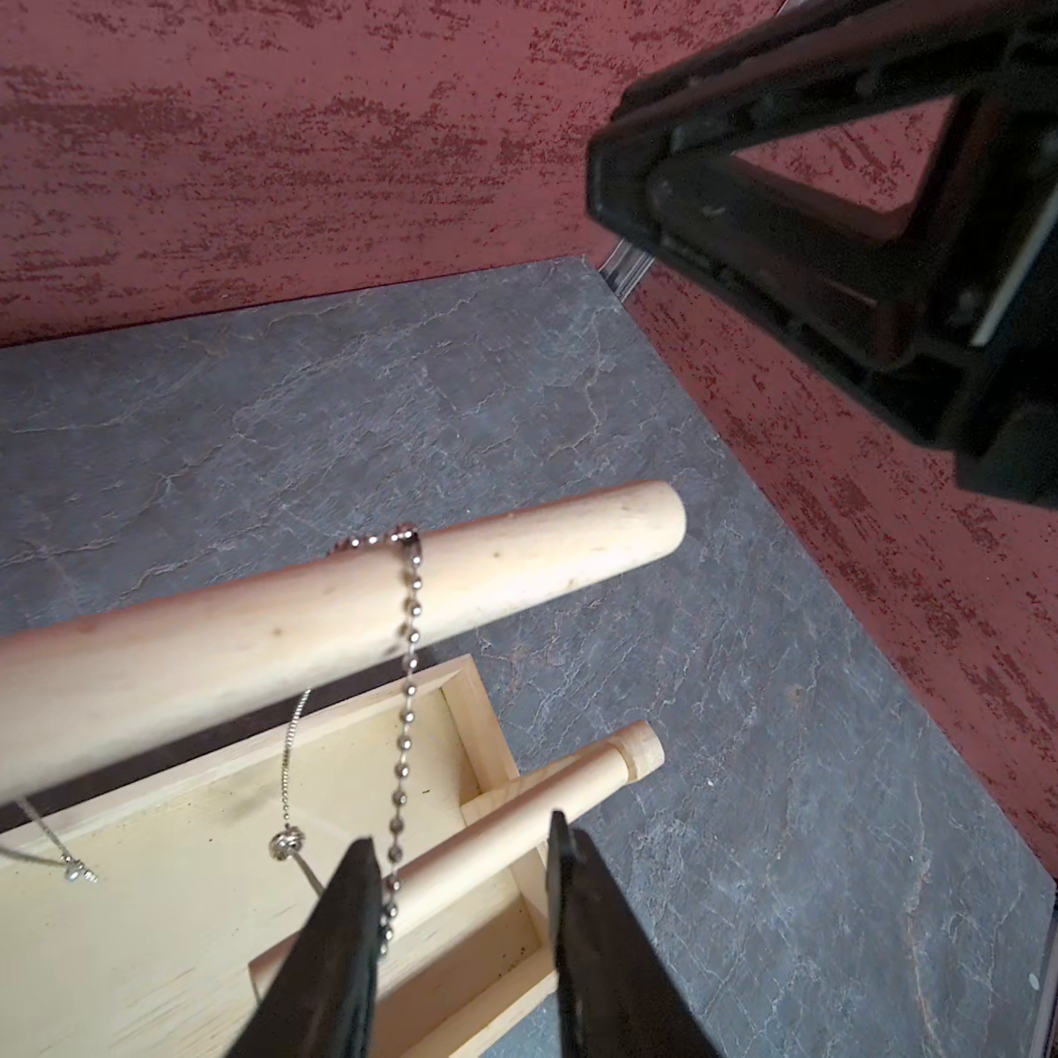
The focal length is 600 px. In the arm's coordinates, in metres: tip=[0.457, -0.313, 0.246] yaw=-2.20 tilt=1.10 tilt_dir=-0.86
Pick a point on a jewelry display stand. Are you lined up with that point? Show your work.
Jewelry display stand: pixel (108, 967)
Going straight down, the gripper lands at: (264, 916)
Offset right in the picture ~ -0.058 m
Offset up in the picture ~ -0.017 m
Picture right, in the arm's axes = (cos(yaw), sin(yaw)) = (cos(-2.20), sin(-2.20)) = (-0.589, -0.808)
Picture up, in the arm's axes = (-sin(yaw), cos(yaw)) = (0.808, -0.589)
Move = offset right * picture right + offset up * picture up = -0.058 * (-0.589, -0.808) + (-0.017) * (0.808, -0.589) = (0.020, 0.057) m
New position = tip + move = (0.457, -0.313) + (0.020, 0.057) = (0.477, -0.256) m
Length of the move = sqrt(0.020**2 + 0.057**2) = 0.060 m
Lined up (within 0.02 m)? 0.060 >= 0.02, so no
